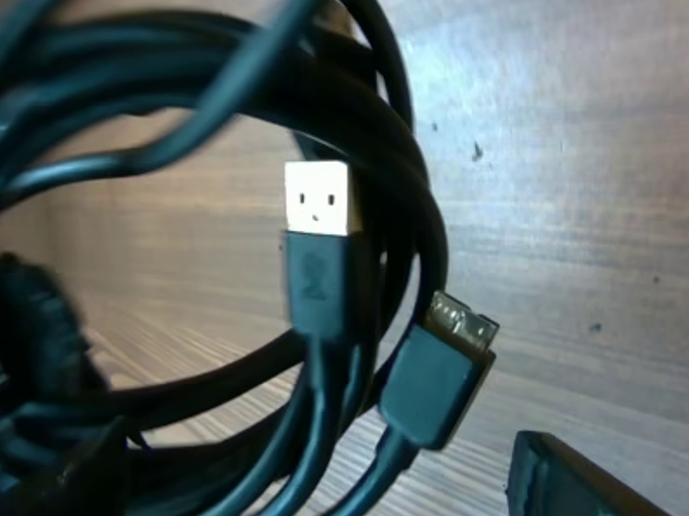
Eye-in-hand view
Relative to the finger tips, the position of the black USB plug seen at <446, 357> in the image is higher.
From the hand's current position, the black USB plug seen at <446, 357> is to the right.
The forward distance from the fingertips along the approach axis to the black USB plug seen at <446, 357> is 14 mm.
